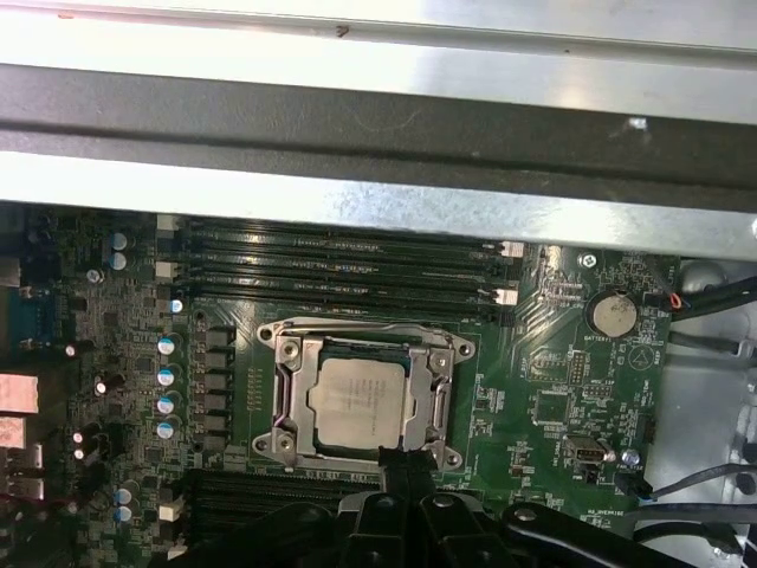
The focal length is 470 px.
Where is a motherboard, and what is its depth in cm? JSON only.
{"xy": [243, 360], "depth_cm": 22.7}
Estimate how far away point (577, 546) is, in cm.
9.8
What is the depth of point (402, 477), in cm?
13.3
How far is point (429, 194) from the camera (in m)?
0.067
